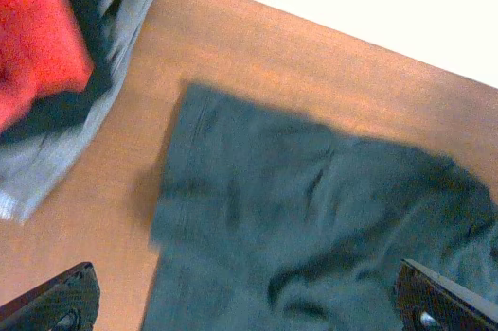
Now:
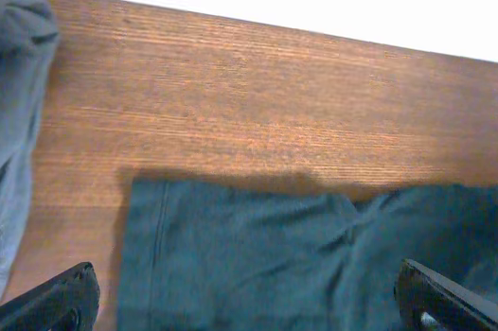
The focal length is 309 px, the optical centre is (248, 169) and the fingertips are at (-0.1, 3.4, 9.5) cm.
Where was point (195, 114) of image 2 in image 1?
[238, 53]
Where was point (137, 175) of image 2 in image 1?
[192, 82]
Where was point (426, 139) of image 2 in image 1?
[396, 112]
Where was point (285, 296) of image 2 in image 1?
[278, 186]
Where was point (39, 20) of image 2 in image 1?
out of view
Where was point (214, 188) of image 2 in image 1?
[241, 102]
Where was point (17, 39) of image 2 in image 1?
out of view
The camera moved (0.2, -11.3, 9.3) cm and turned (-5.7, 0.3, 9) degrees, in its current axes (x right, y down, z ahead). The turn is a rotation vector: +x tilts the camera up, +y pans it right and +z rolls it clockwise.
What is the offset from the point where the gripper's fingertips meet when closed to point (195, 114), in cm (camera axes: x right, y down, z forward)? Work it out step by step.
In image 1: (238, 53)
Lens distortion: small
With the camera's turn undone = (238, 53) rotated by (5.7, -0.3, -9) degrees = (215, 20)
Shift in y = 20 - 114 = -94 px
Pixels from centre = 20 - 169 = -149 px
Depth = (focal length · move down - pixels from centre · move ahead) / shift = (309 · (-11.3) - (-149) · 9.3) / (-94) = (-3491.7 - (-1385.7)) / (-94) = -2106 / (-94) = 22.4 cm
Right of the camera = (x - centre x) · depth / focal length = (195 - 248) · 22.4 / 309 = -3.8 cm
Down from the camera = (y - centre y) · depth / focal length = (114 - 169) · 22.4 / 309 = -4.0 cm
Offset = (right, down, depth) - fingertips = (-3.8, -4.0, 22.4) - (-0.1, 3.4, 9.5) = (-3.7, -7.4, 12.9) cm
Between the fingers? no
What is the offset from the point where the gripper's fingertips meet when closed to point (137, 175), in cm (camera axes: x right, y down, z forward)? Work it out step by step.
In image 1: (192, 82)
Lens distortion: small
With the camera's turn undone = (192, 82) rotated by (5.7, -0.3, -9) degrees = (173, 58)
Shift in y = 58 - 175 = -117 px
Pixels from centre = 58 - 169 = -111 px
Depth = (focal length · move down - pixels from centre · move ahead) / shift = (309 · (-11.3) - (-111) · 9.3) / (-117) = (-3491.7 - (-1032.3)) / (-117) = -2459.4 / (-117) = 21.0 cm
Right of the camera = (x - centre x) · depth / focal length = (137 - 248) · 21.0 / 309 = -7.5 cm
Down from the camera = (y - centre y) · depth / focal length = (175 - 169) · 21.0 / 309 = 0.4 cm
Offset = (right, down, depth) - fingertips = (-7.5, 0.4, 21.0) - (-0.1, 3.4, 9.5) = (-7.4, -3.0, 11.5) cm
Between the fingers? no
